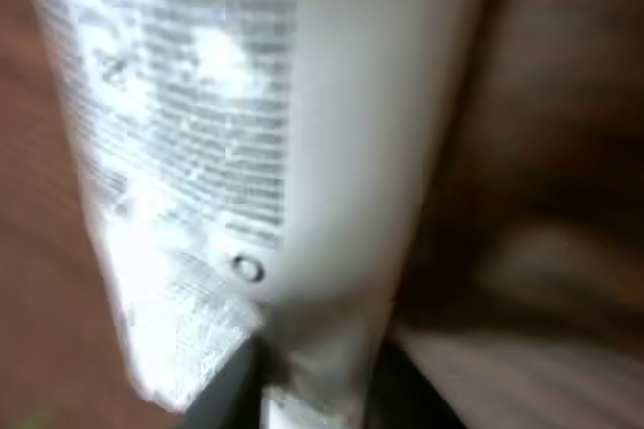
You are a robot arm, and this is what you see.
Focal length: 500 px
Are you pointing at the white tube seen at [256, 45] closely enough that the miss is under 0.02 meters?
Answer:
No.
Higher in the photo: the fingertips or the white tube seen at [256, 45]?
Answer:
The white tube seen at [256, 45].
